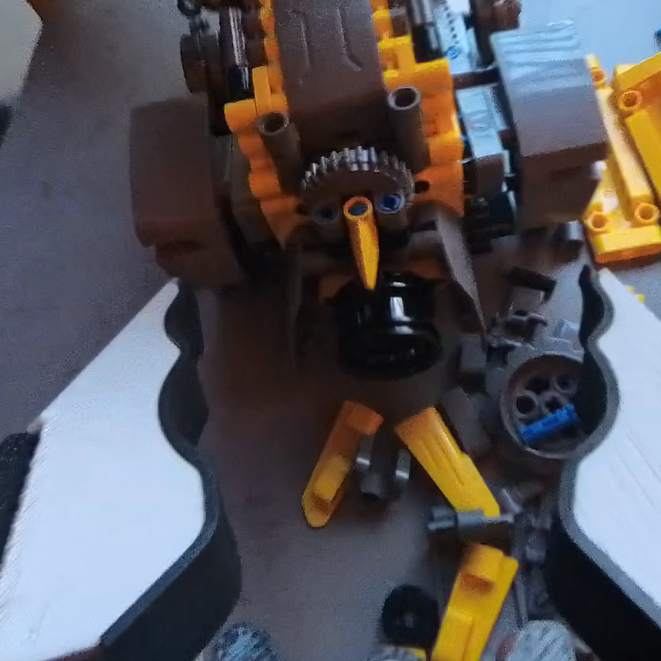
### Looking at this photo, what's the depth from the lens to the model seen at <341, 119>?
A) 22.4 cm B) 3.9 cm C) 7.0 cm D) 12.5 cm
D

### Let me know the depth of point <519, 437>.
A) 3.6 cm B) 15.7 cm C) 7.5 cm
B

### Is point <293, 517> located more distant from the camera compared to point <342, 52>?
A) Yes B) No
A

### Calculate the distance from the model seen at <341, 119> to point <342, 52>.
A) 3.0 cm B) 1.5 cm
B

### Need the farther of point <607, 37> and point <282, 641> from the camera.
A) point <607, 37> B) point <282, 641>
A

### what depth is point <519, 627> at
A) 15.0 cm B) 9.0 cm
A

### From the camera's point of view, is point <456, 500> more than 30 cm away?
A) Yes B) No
B

